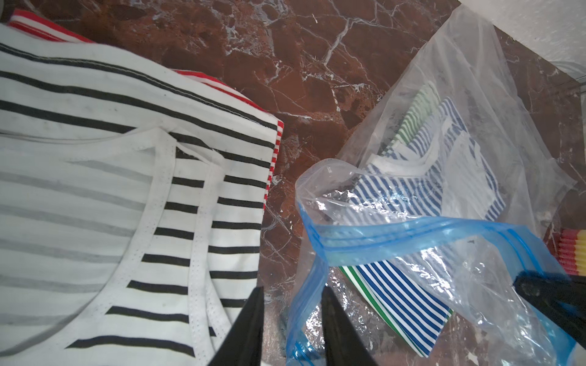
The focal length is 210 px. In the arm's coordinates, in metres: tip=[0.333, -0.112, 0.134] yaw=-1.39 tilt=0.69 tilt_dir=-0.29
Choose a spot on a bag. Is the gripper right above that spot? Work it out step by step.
Bag: at (440, 191)
Going straight down, the gripper lands at: (259, 262)
Error right in the image ≈ 0.267 m
Error up in the image ≈ 0.064 m
Image right, in the arm's axes = (cos(yaw), sin(yaw)) = (cos(-1.39), sin(-1.39)) = (0.180, -0.984)
Image up, in the arm's axes = (-sin(yaw), cos(yaw)) = (0.984, 0.180)
Move = error right × image right + error up × image up = 0.267 × (0.180, -0.984) + 0.064 × (0.984, 0.180) = (0.111, -0.251) m
Target = tip + move = (0.333, -0.112) + (0.111, -0.251) = (0.444, -0.363) m
Length of the move = √(0.111² + (-0.251)²) = 0.274 m
Lined up (within 0.02 m)? 0.274 ≥ 0.02, so no
